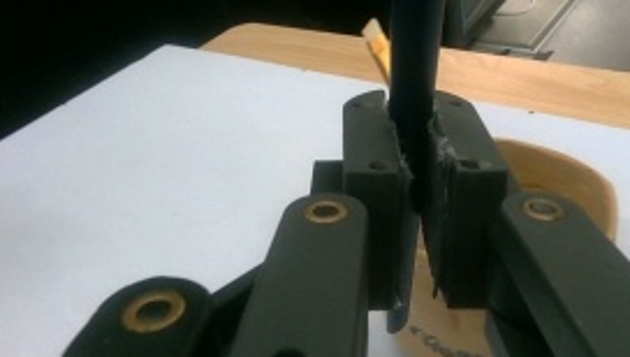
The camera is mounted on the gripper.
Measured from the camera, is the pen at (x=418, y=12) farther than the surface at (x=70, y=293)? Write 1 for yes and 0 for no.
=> 0
